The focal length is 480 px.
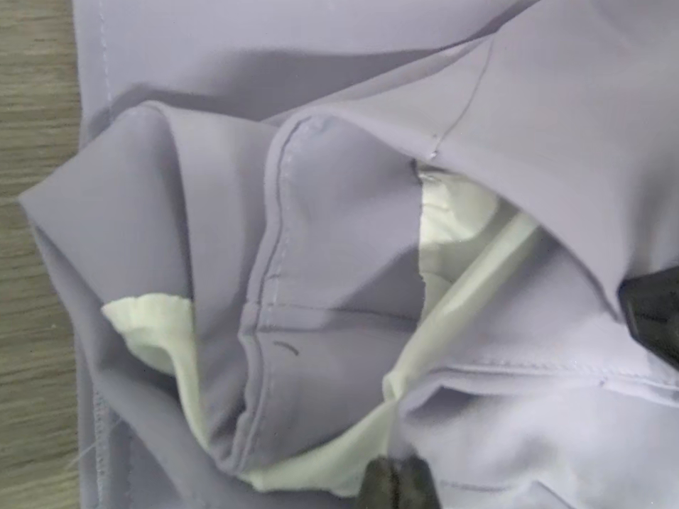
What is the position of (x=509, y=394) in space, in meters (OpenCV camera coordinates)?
(0.041, 0.031, 0.113)

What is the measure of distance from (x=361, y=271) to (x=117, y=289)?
0.062 m

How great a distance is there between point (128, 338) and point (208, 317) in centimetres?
1.9

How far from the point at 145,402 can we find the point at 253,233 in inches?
1.84

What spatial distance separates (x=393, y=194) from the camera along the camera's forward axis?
0.433ft

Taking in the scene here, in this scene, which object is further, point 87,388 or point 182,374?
point 87,388

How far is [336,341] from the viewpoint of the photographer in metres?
0.128

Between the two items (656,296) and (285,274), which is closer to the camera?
(656,296)

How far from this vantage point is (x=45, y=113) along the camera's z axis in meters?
0.150

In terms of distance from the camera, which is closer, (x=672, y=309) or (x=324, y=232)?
(x=672, y=309)

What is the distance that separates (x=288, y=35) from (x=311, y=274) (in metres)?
0.076

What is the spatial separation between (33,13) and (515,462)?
7.20 inches

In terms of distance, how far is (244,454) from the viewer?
0.115 meters

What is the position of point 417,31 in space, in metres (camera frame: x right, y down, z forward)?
(0.028, -0.074, 0.162)

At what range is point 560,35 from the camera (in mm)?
155

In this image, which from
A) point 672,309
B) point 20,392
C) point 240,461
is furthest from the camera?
point 20,392

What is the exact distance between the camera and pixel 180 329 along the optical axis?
0.124m

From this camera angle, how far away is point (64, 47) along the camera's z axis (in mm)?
152

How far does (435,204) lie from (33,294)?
116 mm

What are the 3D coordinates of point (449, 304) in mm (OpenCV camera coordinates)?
(28, 11, 117)

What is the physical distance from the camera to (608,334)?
0.376 ft

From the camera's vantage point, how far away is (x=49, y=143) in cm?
14.9

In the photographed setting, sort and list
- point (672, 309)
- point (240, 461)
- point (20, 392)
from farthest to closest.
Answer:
point (20, 392), point (240, 461), point (672, 309)
